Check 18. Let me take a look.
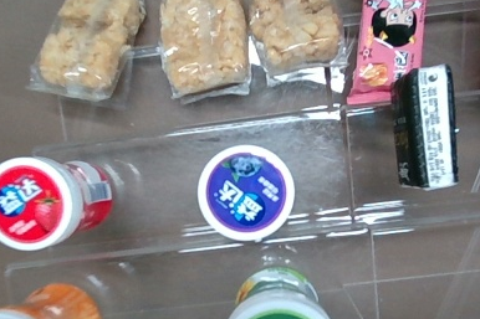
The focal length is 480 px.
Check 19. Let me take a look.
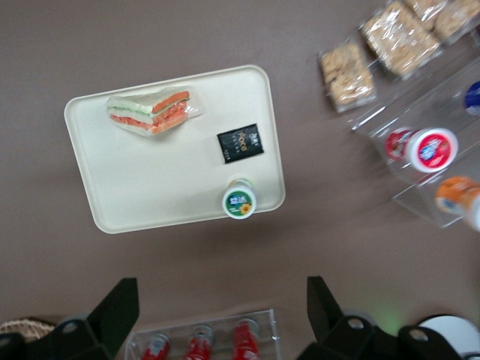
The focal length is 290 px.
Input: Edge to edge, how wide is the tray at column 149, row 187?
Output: 0.269 meters
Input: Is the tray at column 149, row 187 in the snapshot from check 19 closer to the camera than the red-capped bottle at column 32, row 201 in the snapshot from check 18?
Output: No
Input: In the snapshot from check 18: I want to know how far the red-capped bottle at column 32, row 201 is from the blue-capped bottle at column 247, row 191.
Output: 0.123 meters
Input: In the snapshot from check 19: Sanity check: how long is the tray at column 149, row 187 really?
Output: 0.385 meters
